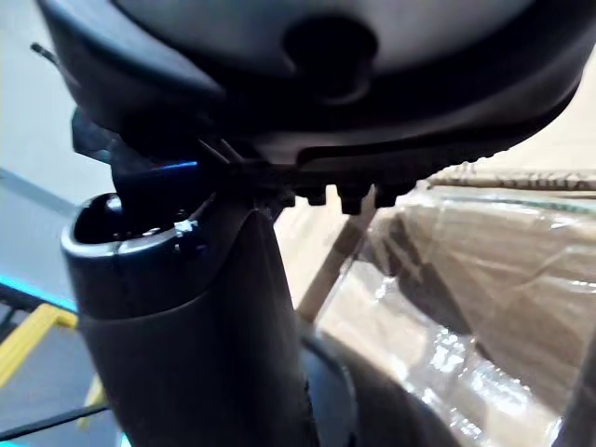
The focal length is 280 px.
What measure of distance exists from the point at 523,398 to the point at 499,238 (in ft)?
0.245

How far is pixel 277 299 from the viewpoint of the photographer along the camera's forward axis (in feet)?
0.218

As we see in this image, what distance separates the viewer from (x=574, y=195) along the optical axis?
13.2 centimetres

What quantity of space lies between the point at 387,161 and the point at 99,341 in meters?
0.068

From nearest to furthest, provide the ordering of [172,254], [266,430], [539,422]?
[172,254] → [266,430] → [539,422]

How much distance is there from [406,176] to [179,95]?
5.4 cm

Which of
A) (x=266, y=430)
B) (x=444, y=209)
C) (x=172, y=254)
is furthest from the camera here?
(x=444, y=209)

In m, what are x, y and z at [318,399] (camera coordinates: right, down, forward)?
(0.008, 0.098, 0.159)

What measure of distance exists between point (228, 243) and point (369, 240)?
0.180m

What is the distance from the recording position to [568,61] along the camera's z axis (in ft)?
0.157

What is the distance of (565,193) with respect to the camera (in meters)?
0.135

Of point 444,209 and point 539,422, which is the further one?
point 444,209

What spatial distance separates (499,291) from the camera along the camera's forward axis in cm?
14.1

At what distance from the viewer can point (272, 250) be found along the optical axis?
67mm

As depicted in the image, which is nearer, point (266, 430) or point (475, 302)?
point (266, 430)

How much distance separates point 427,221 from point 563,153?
0.246 feet

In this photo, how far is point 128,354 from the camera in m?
0.048

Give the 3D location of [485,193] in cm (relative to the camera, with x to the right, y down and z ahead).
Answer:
(10.6, -2.0, 16.4)

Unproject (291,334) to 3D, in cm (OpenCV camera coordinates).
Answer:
(-0.3, 2.8, 7.3)

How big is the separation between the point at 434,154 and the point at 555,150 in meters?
0.129

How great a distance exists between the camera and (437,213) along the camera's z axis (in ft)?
0.598

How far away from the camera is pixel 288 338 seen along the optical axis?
2.78 inches

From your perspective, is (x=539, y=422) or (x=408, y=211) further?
(x=408, y=211)
